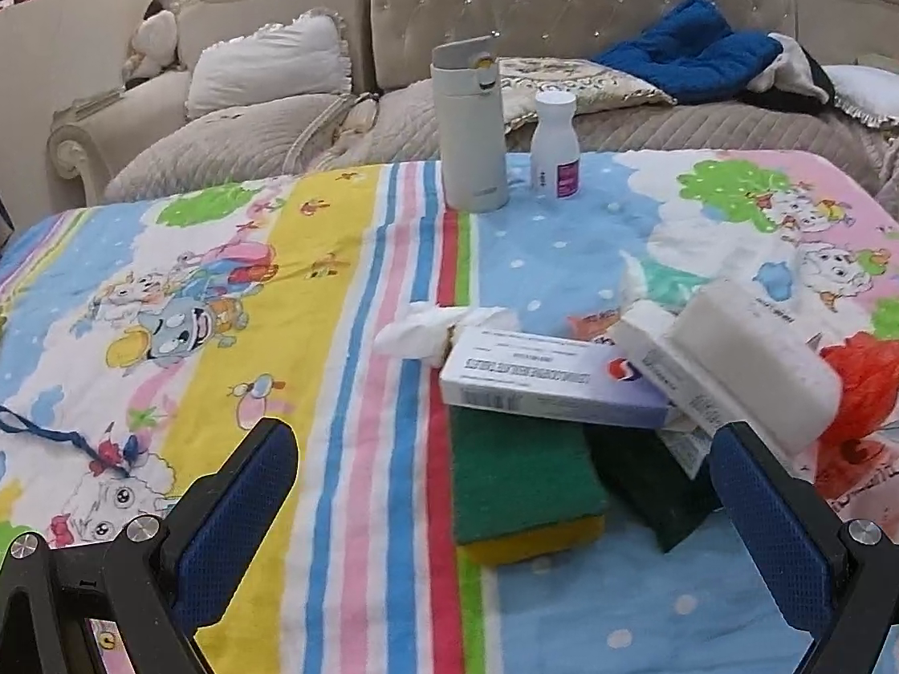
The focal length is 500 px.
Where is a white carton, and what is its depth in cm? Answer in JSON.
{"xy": [551, 382], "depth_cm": 23.3}
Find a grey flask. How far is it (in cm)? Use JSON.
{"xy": [469, 129], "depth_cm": 42.8}
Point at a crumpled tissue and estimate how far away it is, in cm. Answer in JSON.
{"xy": [423, 334], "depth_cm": 28.7}
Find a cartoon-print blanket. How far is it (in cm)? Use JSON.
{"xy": [319, 282], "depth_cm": 38.7}
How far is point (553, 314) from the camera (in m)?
0.341
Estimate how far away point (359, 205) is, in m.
0.495
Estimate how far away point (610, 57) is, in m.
1.312
